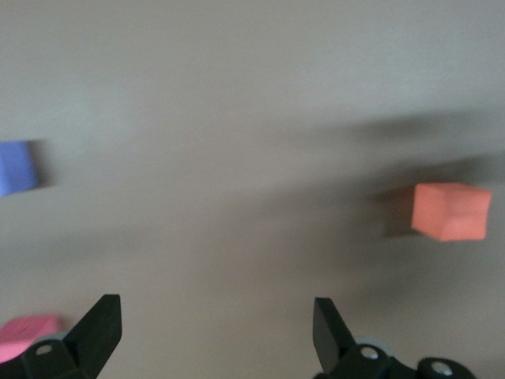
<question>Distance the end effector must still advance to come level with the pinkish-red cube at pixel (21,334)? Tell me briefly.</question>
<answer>The pinkish-red cube at pixel (21,334) is 238 millimetres ahead.</answer>
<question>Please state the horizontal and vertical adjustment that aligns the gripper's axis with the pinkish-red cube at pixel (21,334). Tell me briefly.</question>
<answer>Move the gripper 267 millimetres left and 142 millimetres down.</answer>
